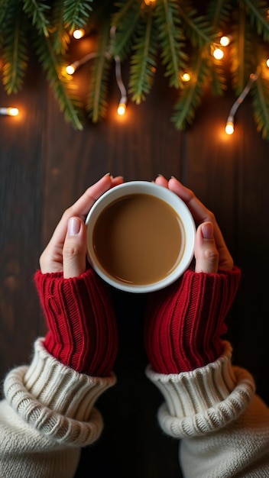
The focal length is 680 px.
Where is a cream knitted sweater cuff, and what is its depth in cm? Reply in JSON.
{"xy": [56, 398], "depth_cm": 61.1}
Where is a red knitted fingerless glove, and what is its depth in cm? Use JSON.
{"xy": [189, 321], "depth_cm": 61.6}
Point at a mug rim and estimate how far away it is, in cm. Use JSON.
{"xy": [166, 199], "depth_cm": 62.2}
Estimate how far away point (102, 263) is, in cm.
62.4
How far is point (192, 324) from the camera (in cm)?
61.4
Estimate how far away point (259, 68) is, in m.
0.67
